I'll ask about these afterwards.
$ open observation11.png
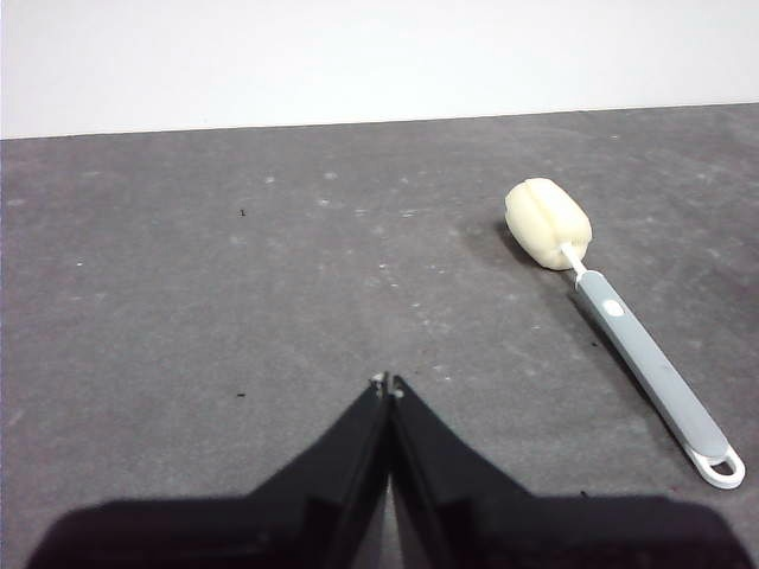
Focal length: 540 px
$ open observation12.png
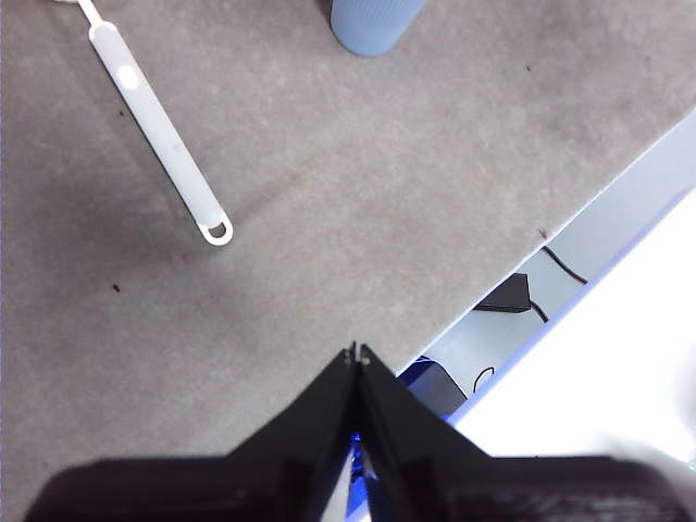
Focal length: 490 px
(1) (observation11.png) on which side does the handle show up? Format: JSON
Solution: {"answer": "right"}
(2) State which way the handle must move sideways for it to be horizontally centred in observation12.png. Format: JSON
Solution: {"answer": "right"}
